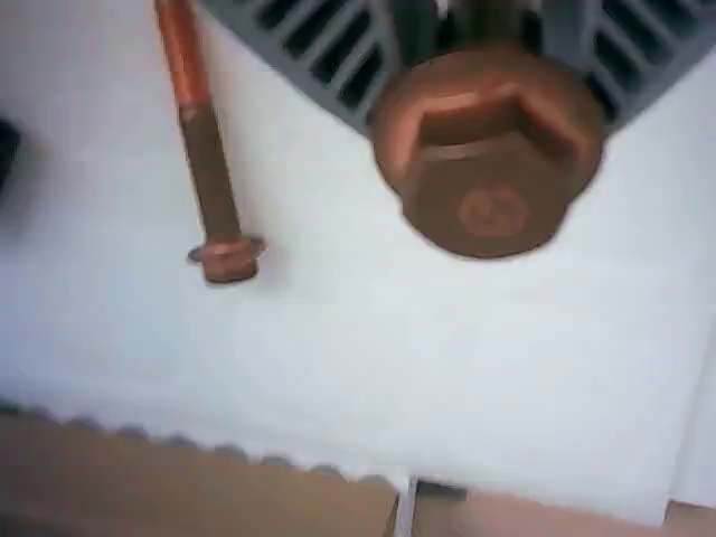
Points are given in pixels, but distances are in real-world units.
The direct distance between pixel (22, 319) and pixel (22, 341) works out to 1.0 centimeters.
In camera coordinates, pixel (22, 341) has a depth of 21.8 centimeters.
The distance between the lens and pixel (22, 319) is 22.0 centimeters.
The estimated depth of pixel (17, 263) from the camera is 22.2 centimeters.
